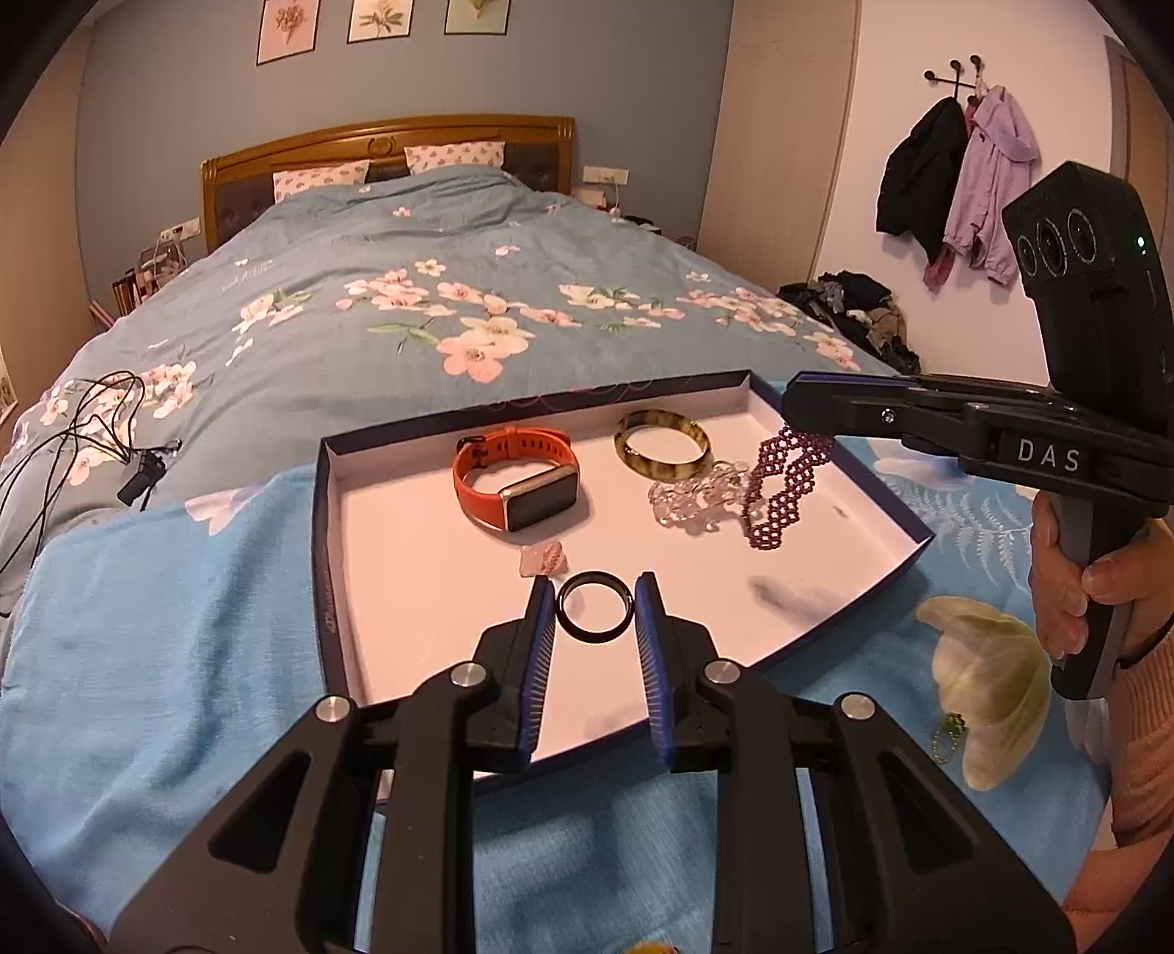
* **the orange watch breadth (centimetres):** 6.2
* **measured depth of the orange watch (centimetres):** 21.5
